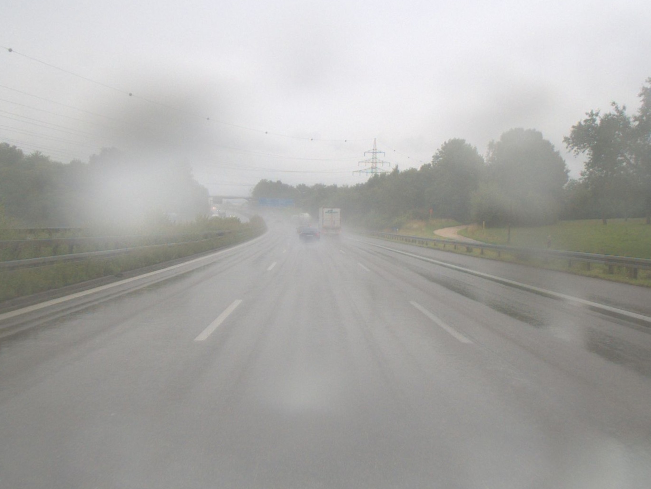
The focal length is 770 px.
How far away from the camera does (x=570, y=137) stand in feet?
199

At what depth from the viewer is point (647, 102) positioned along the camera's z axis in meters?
55.9

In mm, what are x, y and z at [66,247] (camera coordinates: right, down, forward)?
(-6828, 57, 20266)

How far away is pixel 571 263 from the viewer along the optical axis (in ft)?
98.8

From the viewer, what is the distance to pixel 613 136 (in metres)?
59.7

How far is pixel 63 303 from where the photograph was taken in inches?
618

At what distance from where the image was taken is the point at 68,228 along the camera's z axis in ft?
90.9

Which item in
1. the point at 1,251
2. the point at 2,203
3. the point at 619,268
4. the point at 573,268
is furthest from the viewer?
the point at 573,268

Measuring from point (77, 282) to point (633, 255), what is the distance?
56.2 feet

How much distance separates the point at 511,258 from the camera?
38.1 m

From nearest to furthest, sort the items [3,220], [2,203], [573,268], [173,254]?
1. [3,220]
2. [2,203]
3. [573,268]
4. [173,254]

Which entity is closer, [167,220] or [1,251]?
[1,251]

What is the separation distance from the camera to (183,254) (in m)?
36.2

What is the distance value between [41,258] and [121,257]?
6257 millimetres

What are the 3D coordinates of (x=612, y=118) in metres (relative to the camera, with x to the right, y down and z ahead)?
(24.22, -10.10, 63.96)

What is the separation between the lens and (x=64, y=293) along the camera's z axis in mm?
17871

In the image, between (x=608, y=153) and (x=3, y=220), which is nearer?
(x=3, y=220)

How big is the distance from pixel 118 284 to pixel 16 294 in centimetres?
512

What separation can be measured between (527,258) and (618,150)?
2847cm

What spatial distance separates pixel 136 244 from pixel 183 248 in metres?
7.58

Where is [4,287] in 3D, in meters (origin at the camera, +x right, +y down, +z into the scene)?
(-6.30, 0.81, 15.12)

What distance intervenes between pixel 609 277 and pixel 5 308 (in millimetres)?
18097
